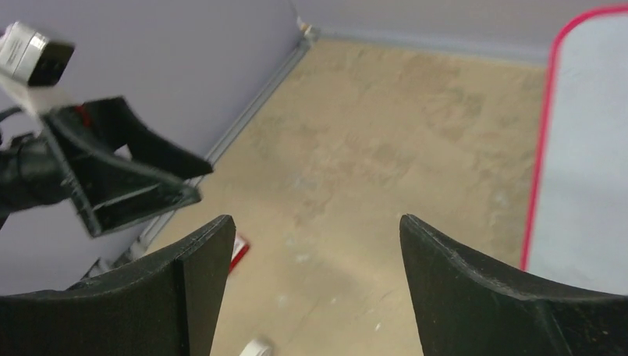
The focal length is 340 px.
Input: whats closer to the camera point (562, 149) or point (301, 192)
Reply in plain English.
Output: Point (562, 149) is in front.
Input: please estimate depth for point (434, 44)
Roughly is fine. Reply in plain English.
Output: Maybe 651 mm.
Input: For my depth test, please say which of point (36, 194) and point (215, 163) is the farther object. Reply in plain English.
Output: point (215, 163)
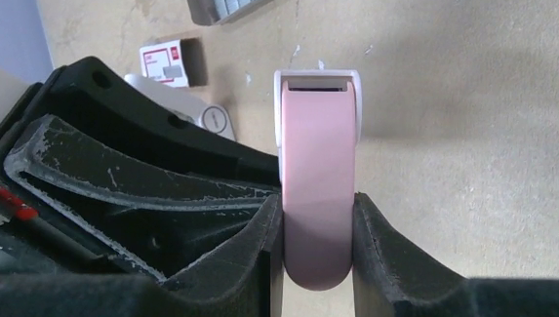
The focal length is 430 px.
Input: whats closer to the camera point (468, 218) or point (251, 271)
Reply in plain English.
Output: Point (251, 271) is in front.
Input: please estimate depth for point (139, 124)
Roughly is fine. Reply in plain English.
Output: Maybe 169 mm.
Input: For my depth test, please say which of point (371, 130) and point (77, 19) is the farther object. Reply in plain English.
Output: point (77, 19)
